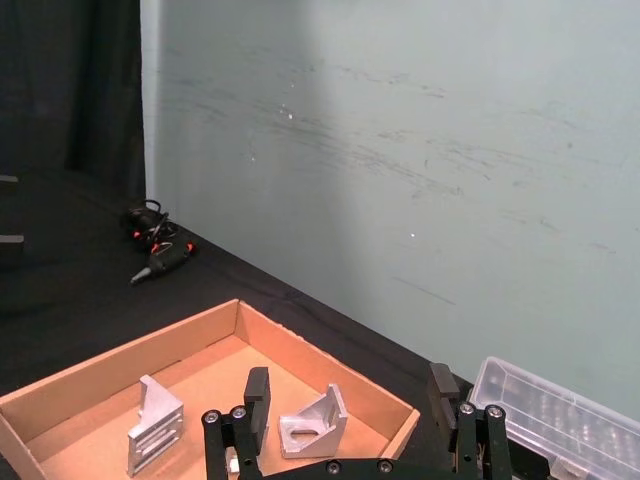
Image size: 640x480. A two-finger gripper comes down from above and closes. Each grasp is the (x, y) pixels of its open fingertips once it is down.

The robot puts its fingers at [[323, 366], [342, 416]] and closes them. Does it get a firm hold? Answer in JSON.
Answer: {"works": false, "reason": "finger_hits_object"}

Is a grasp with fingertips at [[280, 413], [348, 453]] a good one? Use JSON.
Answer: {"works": true}

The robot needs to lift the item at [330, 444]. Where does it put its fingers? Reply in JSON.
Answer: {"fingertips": [[309, 393], [333, 474]]}

